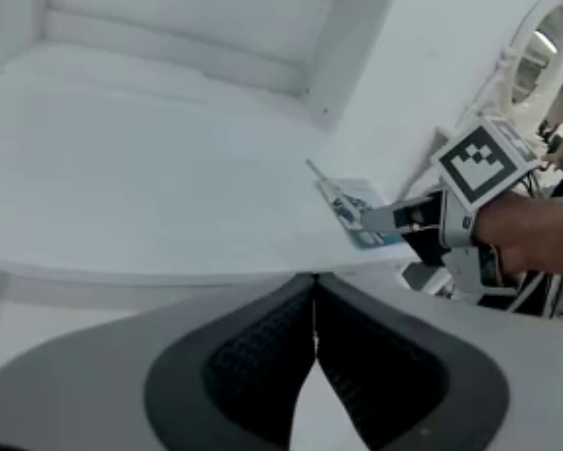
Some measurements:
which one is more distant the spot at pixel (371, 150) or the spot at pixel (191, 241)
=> The spot at pixel (371, 150).
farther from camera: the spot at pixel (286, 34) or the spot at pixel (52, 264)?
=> The spot at pixel (286, 34).
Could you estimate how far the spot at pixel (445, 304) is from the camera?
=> Around 0.081 m.
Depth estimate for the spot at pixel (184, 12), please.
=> Around 0.566 m.
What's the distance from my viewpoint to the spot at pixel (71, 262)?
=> Around 0.254 m.
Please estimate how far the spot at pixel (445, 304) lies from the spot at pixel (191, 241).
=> Around 0.281 m.
